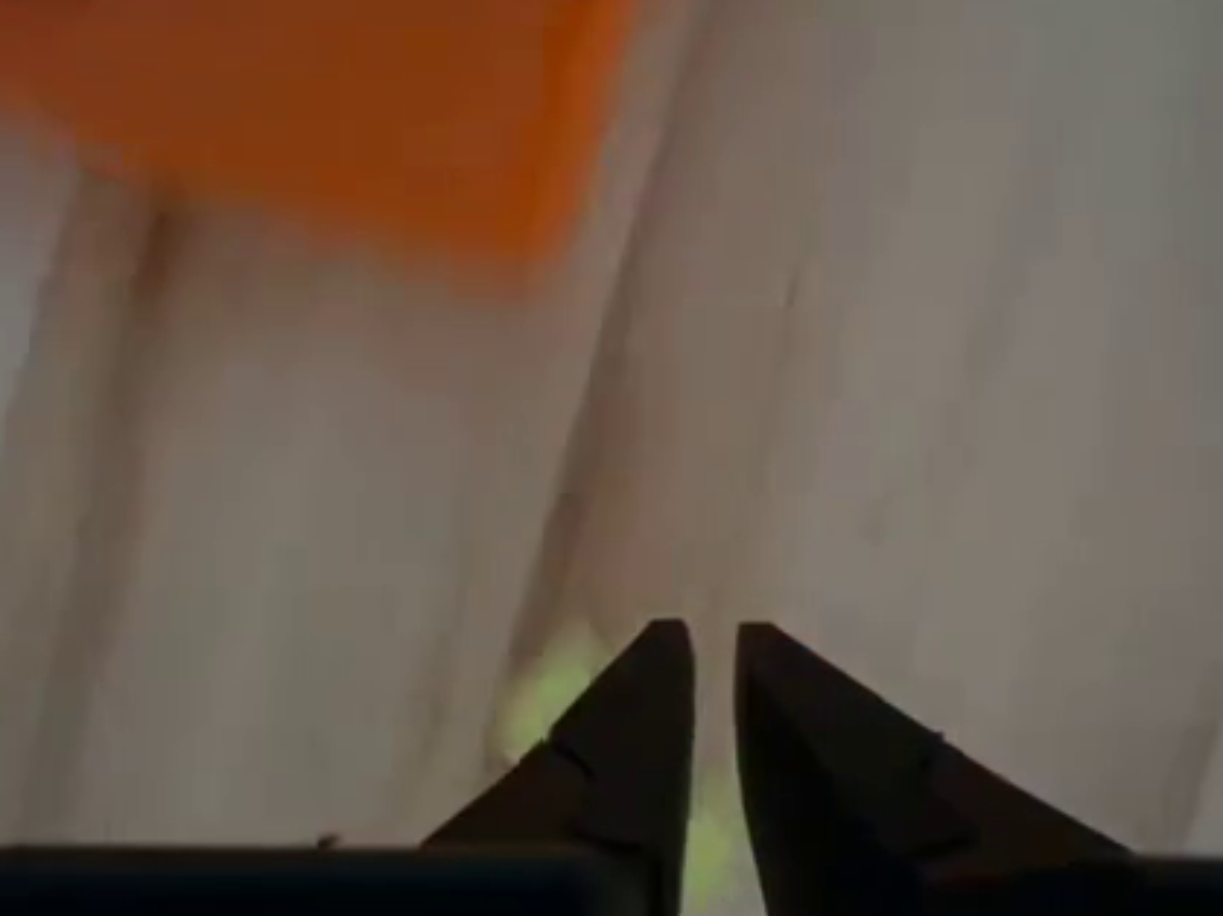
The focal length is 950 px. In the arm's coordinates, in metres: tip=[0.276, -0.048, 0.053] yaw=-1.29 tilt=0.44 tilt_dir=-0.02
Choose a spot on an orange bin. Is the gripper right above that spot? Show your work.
Orange bin: at (380, 106)
Spot straight below the gripper: (648, 639)
Offset right in the image: about -0.050 m
Offset up in the image: about 0.094 m
Image right, in the arm's axes = (cos(yaw), sin(yaw)) = (cos(-1.29), sin(-1.29)) = (0.277, -0.961)
Image up, in the arm's axes = (-sin(yaw), cos(yaw)) = (0.961, 0.277)
Move = offset right * image right + offset up * image up = -0.050 * (0.277, -0.961) + 0.094 * (0.961, 0.277) = (0.076, 0.074) m
Goal = tip + move = (0.276, -0.048) + (0.076, 0.074) = (0.352, 0.026) m
Distance to move = sqrt(0.076^2 + 0.074^2) = 0.106 m
Lined up (within 0.02 m)? 0.106 >= 0.02, so no
